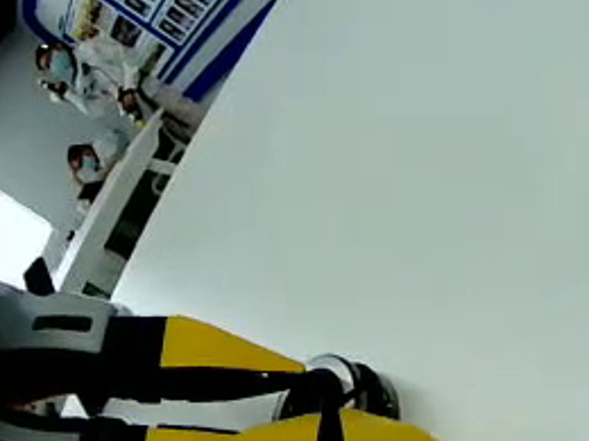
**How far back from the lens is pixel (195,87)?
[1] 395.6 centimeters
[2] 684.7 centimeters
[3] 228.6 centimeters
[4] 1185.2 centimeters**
1

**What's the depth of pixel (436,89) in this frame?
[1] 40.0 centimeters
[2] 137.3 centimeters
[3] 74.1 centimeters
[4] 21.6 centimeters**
4

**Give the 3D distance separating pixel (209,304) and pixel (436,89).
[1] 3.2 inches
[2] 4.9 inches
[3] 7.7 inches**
3

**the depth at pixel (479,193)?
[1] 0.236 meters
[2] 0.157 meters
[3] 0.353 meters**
2

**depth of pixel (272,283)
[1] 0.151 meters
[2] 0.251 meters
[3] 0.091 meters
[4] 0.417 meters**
2

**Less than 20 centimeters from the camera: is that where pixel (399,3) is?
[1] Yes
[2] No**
2

